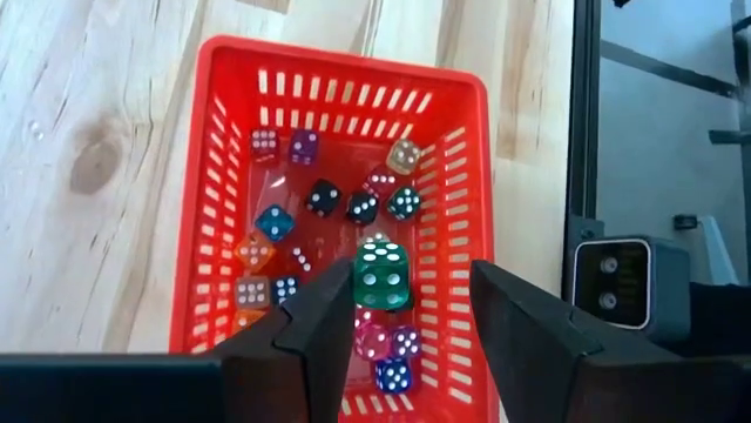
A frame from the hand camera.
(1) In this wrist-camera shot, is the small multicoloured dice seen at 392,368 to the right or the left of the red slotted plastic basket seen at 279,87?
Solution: Right
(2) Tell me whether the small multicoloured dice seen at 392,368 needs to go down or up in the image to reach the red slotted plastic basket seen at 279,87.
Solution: Up
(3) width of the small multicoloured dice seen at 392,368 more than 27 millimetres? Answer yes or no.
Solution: No
